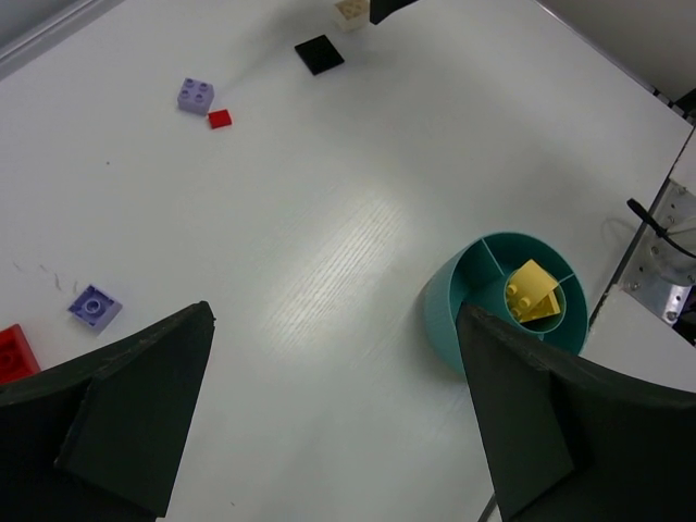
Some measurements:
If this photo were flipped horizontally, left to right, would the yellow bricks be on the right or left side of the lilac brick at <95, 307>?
left
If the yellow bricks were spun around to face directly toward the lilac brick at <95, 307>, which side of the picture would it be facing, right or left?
left
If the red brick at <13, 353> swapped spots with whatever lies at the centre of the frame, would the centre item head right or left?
left
